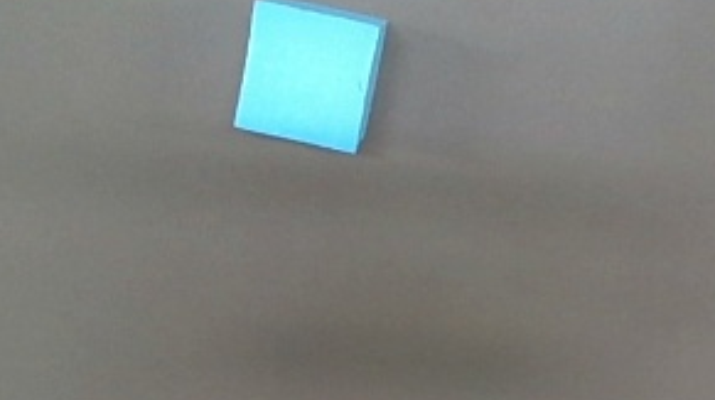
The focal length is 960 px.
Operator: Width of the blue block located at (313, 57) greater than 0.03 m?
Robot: yes
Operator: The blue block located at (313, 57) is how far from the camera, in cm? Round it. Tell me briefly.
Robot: The camera sees the blue block located at (313, 57) at a depth of 45 cm.
